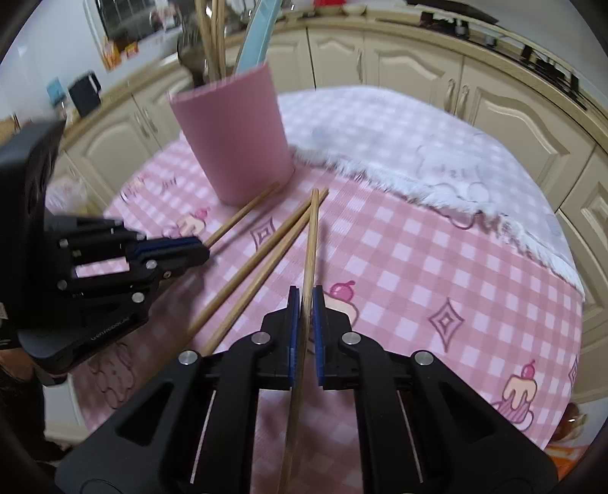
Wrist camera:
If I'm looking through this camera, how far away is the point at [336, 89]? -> About 32.2 cm.
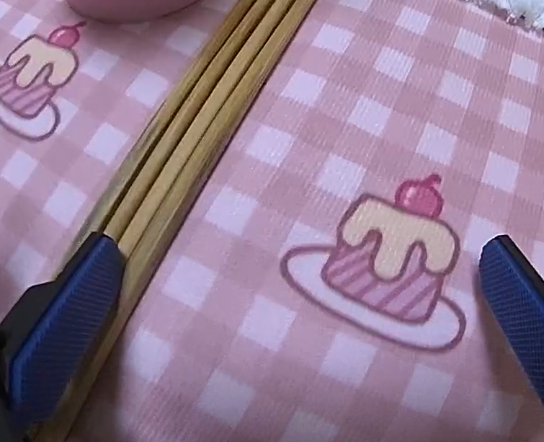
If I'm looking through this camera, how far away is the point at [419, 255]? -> About 12.6 cm.
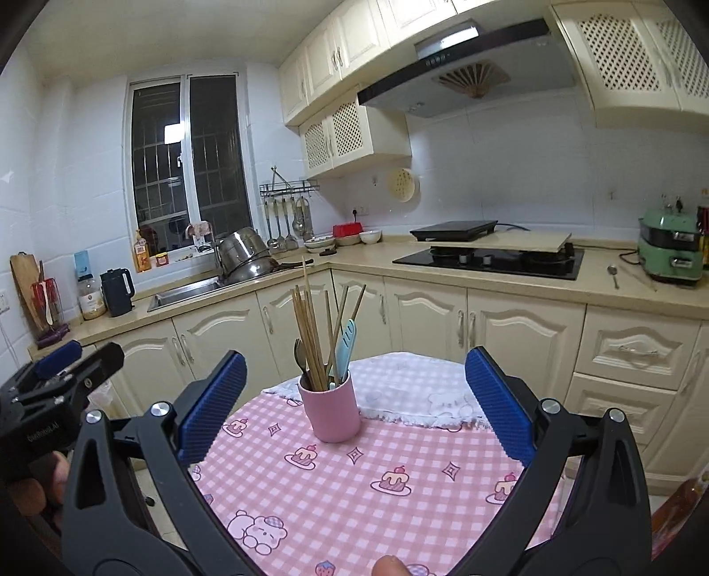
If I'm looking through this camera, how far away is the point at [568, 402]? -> About 60.7 cm.
